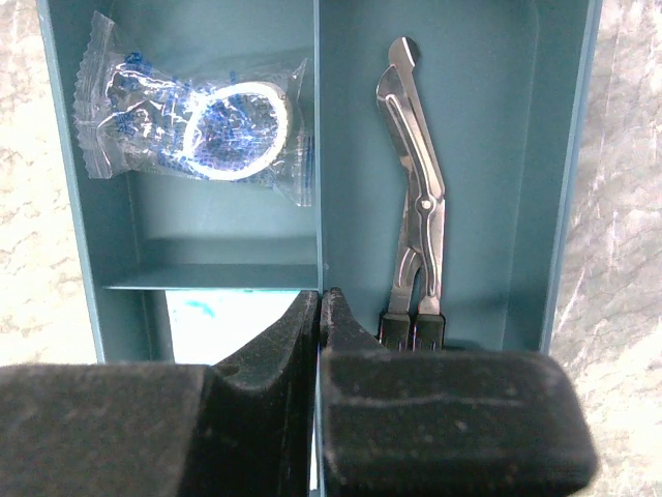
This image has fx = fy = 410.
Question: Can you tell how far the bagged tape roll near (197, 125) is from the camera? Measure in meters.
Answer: 0.13 m

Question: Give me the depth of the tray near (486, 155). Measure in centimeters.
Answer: 14 cm

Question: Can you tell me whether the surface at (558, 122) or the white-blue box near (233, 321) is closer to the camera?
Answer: The surface at (558, 122)

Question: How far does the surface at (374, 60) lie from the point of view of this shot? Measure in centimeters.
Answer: 14 cm

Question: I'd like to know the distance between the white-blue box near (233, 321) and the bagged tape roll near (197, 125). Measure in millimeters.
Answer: 75 mm

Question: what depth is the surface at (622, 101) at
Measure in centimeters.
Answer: 17 cm

